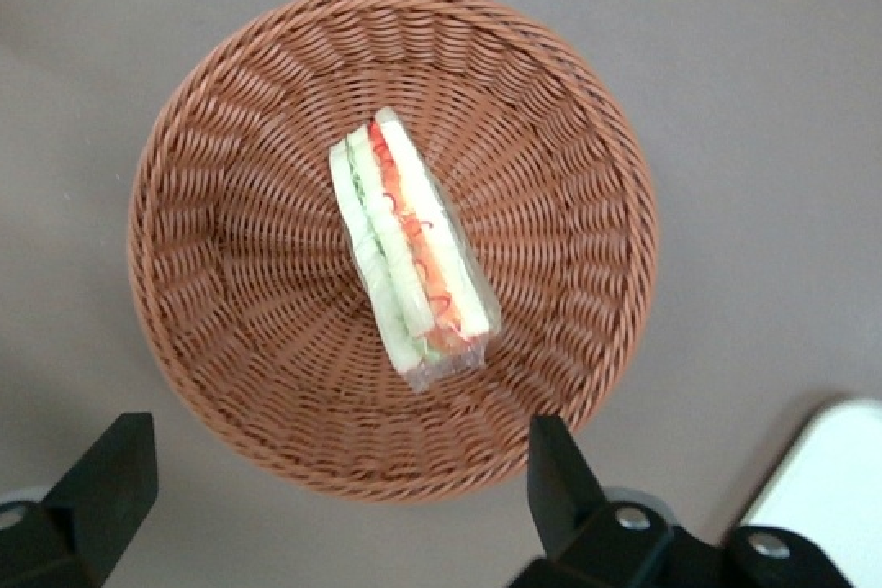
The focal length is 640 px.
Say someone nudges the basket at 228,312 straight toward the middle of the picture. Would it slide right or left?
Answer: Right.
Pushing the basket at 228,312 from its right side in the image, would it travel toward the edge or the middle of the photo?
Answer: The edge.
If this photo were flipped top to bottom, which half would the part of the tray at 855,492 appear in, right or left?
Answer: Right.
